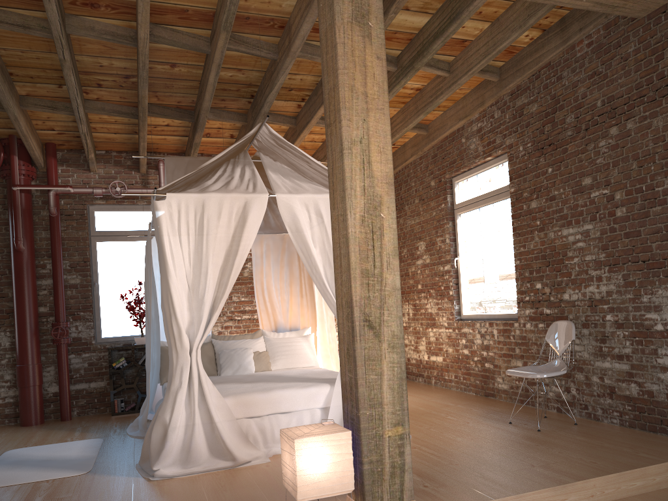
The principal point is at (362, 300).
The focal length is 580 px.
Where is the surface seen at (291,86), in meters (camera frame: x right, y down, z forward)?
(-0.75, -2.23, 6.01)

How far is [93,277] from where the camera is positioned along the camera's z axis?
7397 millimetres

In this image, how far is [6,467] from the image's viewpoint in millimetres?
4760

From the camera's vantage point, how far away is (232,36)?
489cm

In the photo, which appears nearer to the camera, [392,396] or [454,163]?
[392,396]

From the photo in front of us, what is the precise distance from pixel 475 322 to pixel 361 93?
4170 millimetres

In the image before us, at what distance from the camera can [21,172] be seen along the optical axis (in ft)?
22.2

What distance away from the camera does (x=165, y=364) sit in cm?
612

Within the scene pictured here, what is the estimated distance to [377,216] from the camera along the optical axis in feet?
10.2

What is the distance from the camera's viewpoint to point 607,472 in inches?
142

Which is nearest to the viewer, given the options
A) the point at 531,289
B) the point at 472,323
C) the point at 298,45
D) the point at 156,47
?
the point at 298,45

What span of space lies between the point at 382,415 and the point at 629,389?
2620mm

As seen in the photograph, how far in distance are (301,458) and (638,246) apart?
3.20 m

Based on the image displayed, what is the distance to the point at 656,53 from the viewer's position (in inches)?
168

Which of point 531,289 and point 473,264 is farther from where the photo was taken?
point 473,264

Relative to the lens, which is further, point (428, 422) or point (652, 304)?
point (428, 422)

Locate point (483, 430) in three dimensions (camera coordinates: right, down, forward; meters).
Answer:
(1.06, 1.13, 5.00)

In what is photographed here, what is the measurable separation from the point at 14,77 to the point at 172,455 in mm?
3856

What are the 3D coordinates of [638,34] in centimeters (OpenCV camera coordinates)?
(211, -204, 442)

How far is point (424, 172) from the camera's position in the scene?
7.76 metres

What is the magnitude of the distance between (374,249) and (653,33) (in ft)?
9.72

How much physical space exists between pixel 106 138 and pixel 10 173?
113cm

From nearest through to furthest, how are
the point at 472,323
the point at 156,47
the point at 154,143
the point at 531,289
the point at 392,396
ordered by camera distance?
the point at 392,396
the point at 156,47
the point at 531,289
the point at 472,323
the point at 154,143
